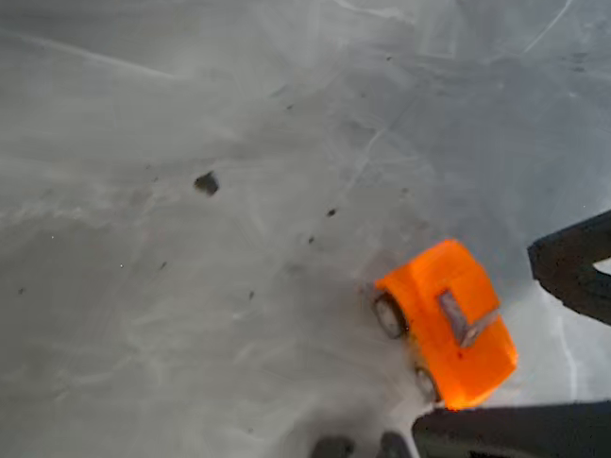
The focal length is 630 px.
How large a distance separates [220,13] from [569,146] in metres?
0.142

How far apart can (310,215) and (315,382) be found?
1.84 inches

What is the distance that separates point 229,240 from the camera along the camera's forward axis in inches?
7.88

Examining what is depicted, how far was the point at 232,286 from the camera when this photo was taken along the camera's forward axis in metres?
0.198

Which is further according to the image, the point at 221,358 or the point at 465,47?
the point at 465,47

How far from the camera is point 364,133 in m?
0.219

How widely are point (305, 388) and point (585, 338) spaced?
0.333 ft

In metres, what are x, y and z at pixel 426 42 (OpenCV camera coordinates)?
(0.047, -0.068, 0.234)

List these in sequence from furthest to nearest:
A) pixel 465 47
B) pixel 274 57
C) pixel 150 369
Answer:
pixel 465 47, pixel 274 57, pixel 150 369

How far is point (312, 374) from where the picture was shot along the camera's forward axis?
198mm

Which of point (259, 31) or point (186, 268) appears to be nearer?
point (186, 268)

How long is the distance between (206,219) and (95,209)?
0.103ft

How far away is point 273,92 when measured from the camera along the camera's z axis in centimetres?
21.4

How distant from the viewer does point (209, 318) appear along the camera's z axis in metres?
0.194

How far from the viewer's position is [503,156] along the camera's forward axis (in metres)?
0.232

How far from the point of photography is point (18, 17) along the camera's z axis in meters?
0.198

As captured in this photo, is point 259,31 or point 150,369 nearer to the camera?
point 150,369

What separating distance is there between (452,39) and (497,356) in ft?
0.374

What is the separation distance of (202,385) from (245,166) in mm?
61

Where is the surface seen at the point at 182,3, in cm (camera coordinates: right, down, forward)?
(-4.2, -7.3, 21.2)

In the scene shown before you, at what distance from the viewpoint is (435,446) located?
134 mm

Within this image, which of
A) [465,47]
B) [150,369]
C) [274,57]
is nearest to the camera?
[150,369]

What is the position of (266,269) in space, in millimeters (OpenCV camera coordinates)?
(-11, 10, 201)
